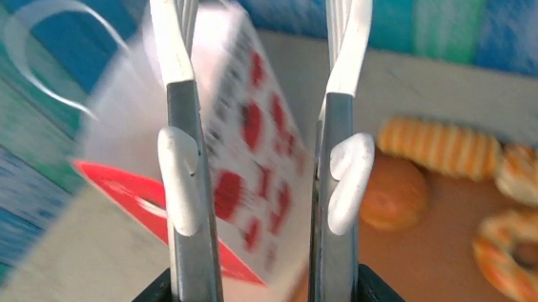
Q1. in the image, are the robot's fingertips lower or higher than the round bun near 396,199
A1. lower

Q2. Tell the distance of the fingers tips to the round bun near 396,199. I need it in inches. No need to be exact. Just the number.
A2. 15

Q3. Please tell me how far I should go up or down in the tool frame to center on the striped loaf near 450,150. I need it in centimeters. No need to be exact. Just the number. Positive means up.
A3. -13

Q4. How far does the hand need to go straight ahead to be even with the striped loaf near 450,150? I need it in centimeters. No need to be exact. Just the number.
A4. 35

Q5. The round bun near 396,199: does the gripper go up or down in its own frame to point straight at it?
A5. down

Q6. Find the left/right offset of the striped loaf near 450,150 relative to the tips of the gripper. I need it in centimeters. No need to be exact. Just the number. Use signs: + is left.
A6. -23

